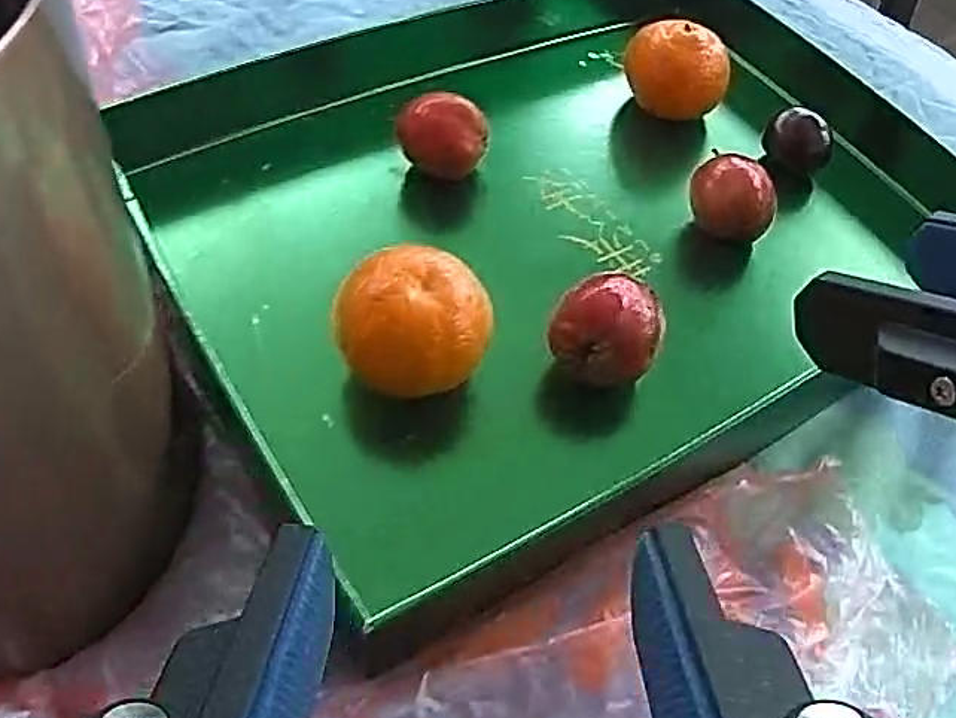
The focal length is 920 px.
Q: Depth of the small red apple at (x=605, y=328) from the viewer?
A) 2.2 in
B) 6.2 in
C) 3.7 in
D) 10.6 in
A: D)
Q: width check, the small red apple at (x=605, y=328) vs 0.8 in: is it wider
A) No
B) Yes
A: B)
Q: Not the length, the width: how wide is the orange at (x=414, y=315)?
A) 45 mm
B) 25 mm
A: A)
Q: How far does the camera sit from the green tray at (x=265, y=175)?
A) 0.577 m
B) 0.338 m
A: B)
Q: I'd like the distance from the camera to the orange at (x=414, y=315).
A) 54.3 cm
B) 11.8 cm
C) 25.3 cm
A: C)
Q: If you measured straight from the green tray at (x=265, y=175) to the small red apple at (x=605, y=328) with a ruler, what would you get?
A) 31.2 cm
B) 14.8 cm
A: B)
